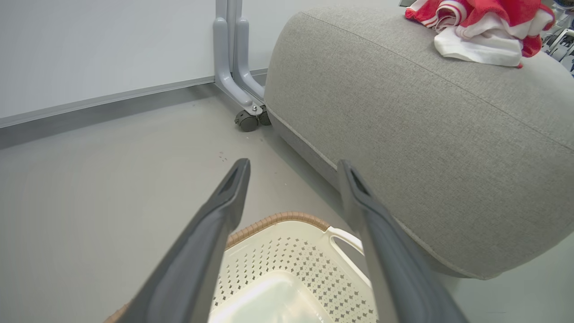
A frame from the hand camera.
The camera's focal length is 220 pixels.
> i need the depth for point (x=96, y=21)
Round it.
Point (x=96, y=21) sits about 40 cm away.
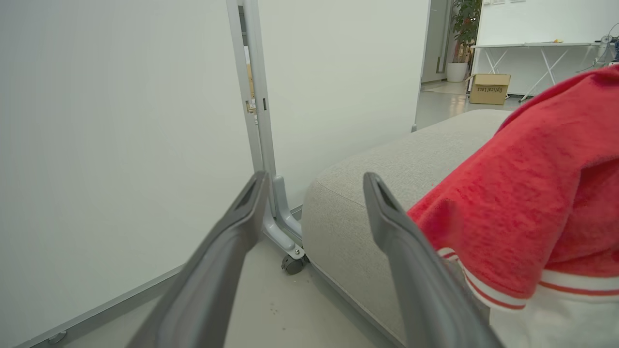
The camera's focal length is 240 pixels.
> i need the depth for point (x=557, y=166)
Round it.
Point (x=557, y=166) sits about 13 cm away.
